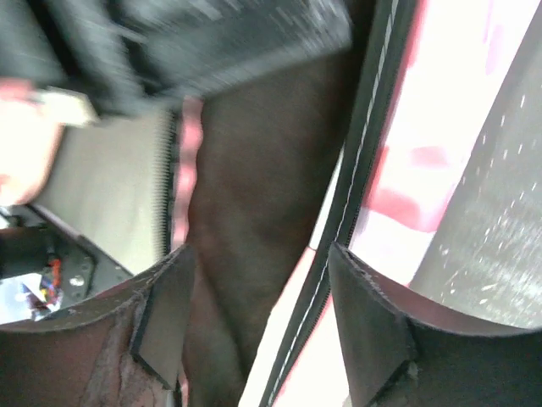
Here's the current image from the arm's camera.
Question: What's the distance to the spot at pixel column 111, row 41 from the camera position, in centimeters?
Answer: Approximately 9.8 cm

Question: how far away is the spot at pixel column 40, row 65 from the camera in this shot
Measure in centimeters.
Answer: Approximately 9.1 cm

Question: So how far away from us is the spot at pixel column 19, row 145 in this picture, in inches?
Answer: Approximately 17.2 in

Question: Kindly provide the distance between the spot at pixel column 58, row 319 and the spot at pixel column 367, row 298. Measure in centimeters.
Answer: Approximately 7.8 cm

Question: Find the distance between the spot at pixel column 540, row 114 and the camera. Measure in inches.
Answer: Approximately 8.1 in

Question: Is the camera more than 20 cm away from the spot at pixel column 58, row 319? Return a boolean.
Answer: False

